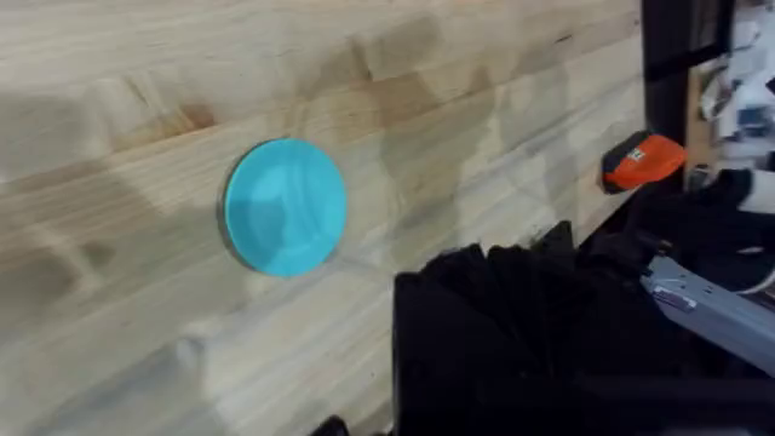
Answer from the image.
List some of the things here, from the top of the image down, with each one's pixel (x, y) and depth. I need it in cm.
1. orange and black tool: [646, 156]; 80.0 cm
2. turquoise plate: [285, 206]; 37.3 cm

